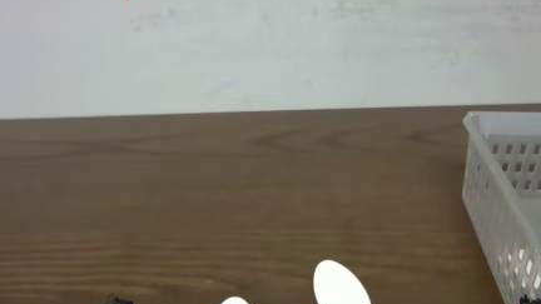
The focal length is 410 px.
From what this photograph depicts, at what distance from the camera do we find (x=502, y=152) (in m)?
0.36

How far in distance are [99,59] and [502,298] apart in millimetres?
577

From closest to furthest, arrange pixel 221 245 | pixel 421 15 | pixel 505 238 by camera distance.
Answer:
pixel 505 238 < pixel 221 245 < pixel 421 15

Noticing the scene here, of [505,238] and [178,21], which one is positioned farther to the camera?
[178,21]

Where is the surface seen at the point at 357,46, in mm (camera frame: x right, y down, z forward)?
(123, -147, 569)

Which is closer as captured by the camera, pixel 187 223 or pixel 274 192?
pixel 187 223

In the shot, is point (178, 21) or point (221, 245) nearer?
point (221, 245)

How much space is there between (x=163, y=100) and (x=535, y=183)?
1.649ft

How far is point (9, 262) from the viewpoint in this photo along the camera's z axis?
0.37 meters

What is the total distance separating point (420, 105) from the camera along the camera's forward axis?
605 millimetres

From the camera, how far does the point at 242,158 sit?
1.657ft

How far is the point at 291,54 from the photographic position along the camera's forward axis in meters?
0.58

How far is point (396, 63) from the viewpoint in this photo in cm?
57.4

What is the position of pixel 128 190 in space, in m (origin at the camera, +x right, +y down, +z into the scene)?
(-0.151, 0.043, 0.460)

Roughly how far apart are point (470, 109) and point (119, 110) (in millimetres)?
527

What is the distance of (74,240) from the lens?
0.39 m

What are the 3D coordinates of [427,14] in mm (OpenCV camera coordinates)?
(213, -187, 539)

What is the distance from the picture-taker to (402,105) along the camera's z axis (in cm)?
60.6

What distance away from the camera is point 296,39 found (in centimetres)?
57.2

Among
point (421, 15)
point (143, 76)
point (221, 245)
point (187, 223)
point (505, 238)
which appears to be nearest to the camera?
point (505, 238)

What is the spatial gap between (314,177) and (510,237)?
9.25 inches

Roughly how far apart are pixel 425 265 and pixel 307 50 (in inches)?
14.04

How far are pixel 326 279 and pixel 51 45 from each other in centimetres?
51.3
